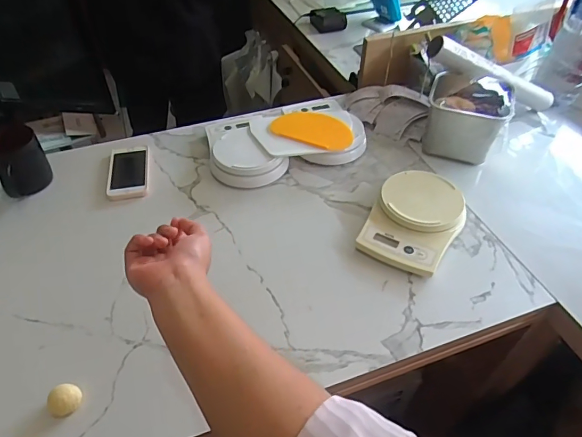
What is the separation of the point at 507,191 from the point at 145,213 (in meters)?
0.626

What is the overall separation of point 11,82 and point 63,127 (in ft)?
0.886

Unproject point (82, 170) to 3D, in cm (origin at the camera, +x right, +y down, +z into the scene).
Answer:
(-37.7, -8.7, 76.9)

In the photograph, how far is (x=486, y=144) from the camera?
0.760 metres

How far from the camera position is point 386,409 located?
95.4 centimetres

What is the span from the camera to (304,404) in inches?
11.81

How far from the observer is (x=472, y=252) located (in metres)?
0.655

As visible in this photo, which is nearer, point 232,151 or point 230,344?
point 230,344

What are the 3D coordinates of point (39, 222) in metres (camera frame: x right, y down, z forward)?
(-0.408, 0.007, 0.688)

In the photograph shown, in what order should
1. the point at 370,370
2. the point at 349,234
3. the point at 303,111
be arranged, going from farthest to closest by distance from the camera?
the point at 303,111, the point at 349,234, the point at 370,370

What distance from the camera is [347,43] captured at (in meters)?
1.177

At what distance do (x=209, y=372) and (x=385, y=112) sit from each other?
0.671 m

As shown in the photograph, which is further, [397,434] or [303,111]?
[303,111]

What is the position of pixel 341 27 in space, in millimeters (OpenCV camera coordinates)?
(139, -530, 1194)

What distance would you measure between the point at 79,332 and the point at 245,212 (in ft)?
0.986

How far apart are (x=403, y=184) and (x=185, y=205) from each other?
365 mm

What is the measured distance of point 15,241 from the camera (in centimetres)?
66.1

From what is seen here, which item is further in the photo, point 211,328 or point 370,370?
point 370,370

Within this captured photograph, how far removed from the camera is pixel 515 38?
34.06 inches

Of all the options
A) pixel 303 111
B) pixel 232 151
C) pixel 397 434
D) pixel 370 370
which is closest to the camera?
pixel 397 434

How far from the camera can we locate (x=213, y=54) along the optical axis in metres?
1.416

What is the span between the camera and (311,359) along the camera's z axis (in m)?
0.529

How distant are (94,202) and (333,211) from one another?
401 mm
